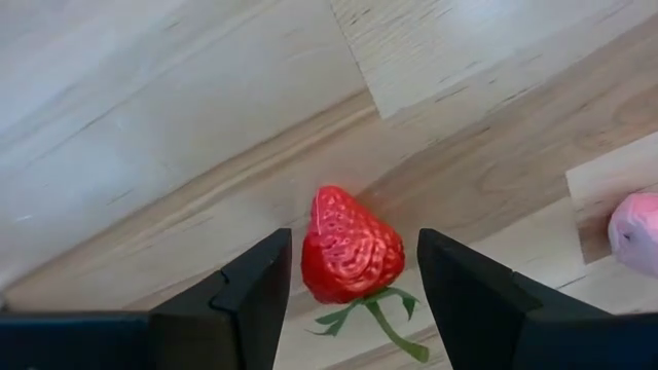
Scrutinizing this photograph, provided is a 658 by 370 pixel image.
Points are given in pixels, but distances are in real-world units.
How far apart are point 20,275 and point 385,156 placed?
13.6 centimetres

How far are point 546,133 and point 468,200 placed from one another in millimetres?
33

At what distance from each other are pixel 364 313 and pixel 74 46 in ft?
0.429

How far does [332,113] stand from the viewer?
0.332 feet

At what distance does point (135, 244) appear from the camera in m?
0.115

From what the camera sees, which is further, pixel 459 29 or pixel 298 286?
pixel 298 286

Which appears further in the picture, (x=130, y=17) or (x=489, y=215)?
(x=489, y=215)

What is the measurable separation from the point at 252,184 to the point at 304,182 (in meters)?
0.017

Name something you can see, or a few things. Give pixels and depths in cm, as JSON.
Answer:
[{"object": "small red toy strawberry", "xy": [352, 247], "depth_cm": 9.3}]

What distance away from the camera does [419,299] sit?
0.442ft

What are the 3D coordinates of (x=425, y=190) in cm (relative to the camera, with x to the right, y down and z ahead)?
(3.2, 0.1, 11.6)

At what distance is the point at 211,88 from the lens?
9.5 cm

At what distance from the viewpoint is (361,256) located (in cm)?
9.3

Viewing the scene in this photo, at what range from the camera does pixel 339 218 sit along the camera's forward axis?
9.8 centimetres

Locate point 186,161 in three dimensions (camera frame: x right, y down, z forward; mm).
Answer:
(-45, -8, 104)

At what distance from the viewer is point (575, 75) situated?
0.329ft

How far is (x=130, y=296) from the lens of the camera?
0.125 metres

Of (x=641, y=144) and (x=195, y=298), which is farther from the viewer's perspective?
(x=641, y=144)
